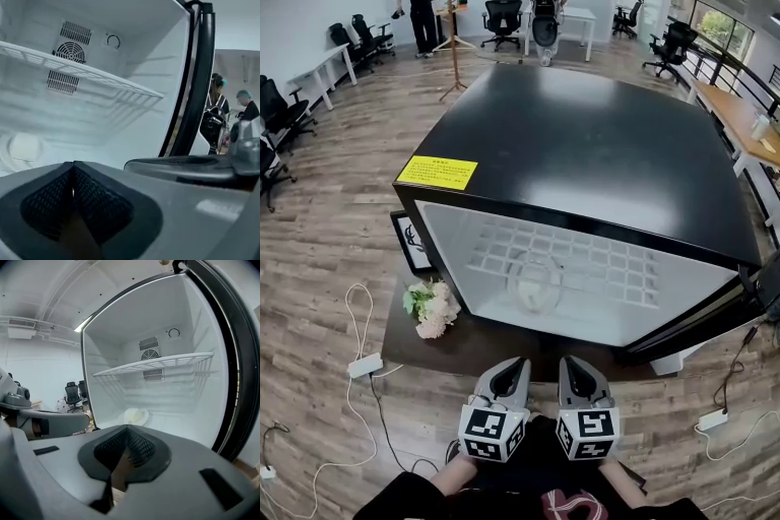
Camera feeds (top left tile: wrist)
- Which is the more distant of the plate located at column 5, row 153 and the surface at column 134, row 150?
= surface at column 134, row 150
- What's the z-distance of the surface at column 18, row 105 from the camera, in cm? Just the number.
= 27.5
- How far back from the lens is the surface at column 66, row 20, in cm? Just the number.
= 27.3
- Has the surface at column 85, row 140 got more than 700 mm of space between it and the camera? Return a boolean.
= False
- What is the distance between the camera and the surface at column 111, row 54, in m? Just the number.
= 0.391
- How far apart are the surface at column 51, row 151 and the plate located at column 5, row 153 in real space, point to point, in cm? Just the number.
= 12.5
